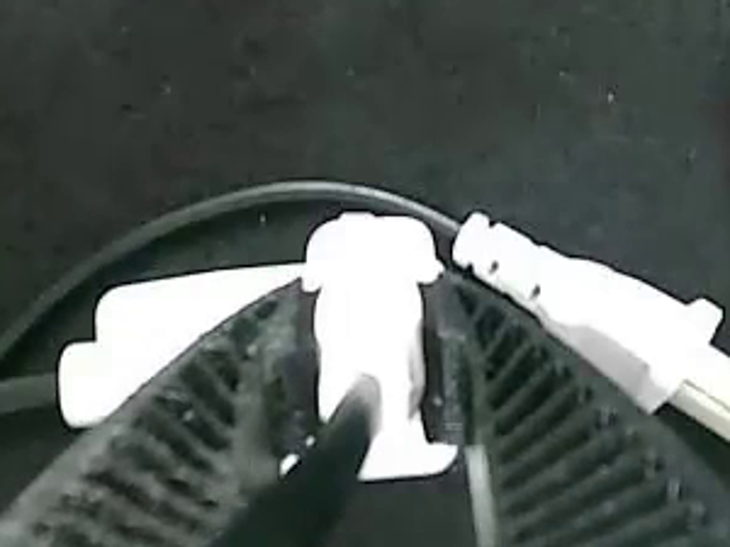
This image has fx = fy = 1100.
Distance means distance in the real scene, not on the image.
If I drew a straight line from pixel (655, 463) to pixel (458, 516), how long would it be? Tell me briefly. About 7.3 centimetres, straight-line.
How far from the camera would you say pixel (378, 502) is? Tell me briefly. About 17.0 centimetres.
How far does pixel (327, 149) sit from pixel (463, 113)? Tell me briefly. That's roughly 2.2 centimetres.
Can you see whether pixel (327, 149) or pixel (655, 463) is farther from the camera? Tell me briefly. Pixel (327, 149) is the farther one.
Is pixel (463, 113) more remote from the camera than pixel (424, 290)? Yes
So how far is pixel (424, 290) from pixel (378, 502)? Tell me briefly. Straight line: 4.9 centimetres.
